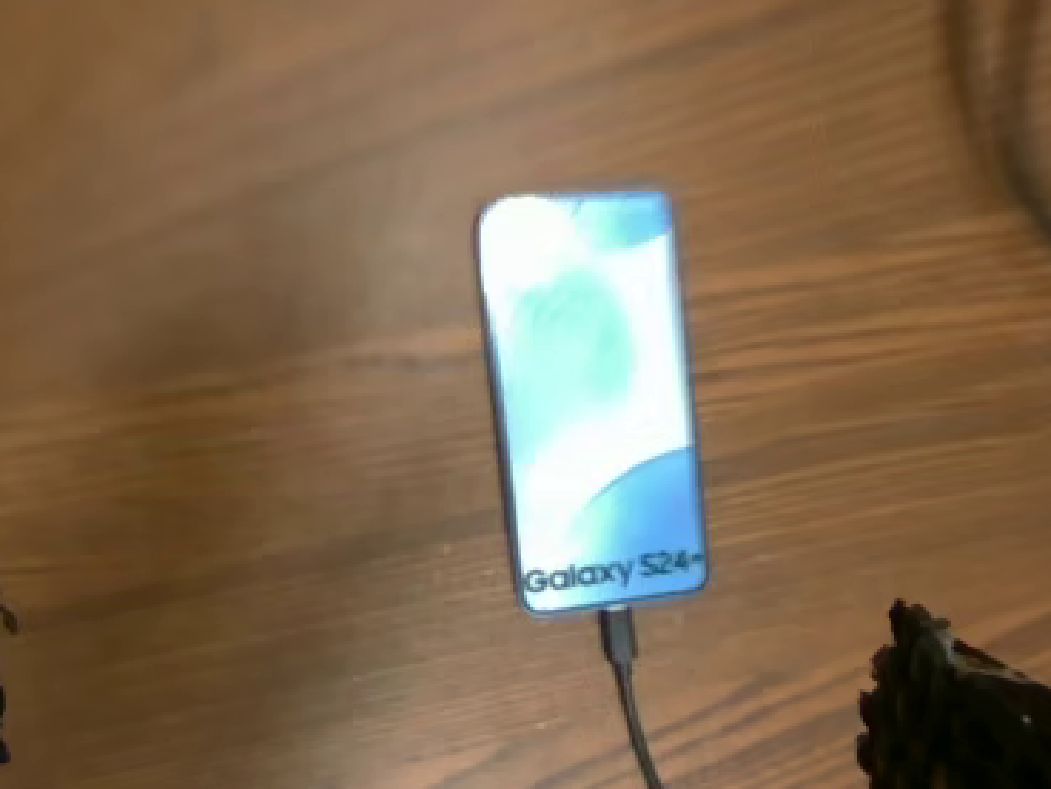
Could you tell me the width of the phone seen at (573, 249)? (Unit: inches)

~3.0 in.

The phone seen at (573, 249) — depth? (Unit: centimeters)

~35.5 cm.

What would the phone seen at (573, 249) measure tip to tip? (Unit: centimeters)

~15.9 cm.

